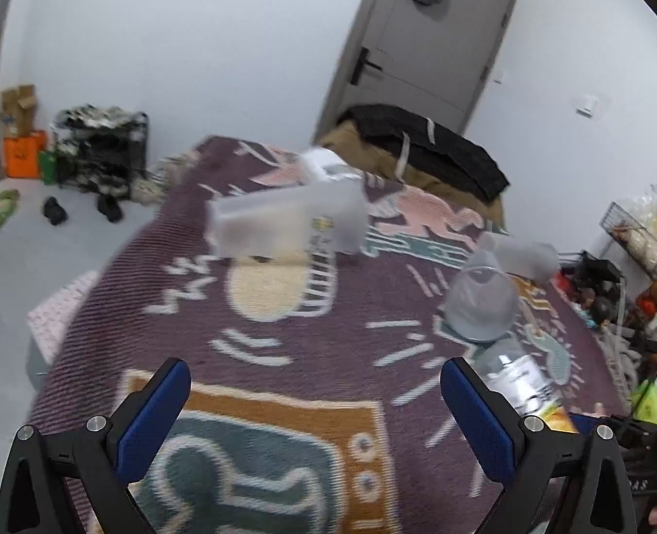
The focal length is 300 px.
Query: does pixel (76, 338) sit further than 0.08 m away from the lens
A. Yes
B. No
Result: A
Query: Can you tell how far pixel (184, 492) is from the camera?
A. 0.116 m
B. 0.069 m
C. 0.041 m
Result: A
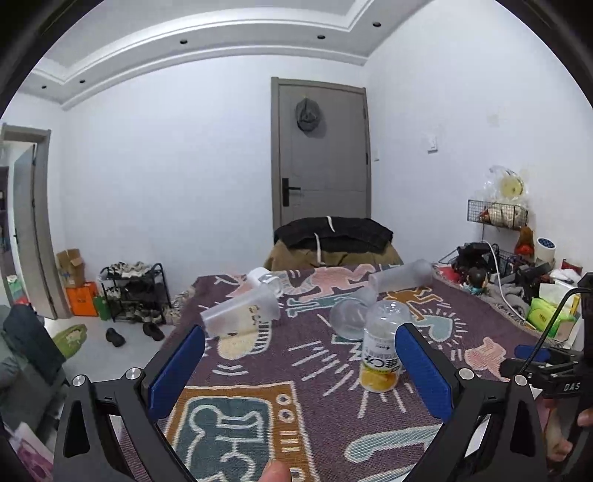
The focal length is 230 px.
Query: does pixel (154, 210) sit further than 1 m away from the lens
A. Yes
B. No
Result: A
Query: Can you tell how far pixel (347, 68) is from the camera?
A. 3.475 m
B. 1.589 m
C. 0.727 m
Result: B
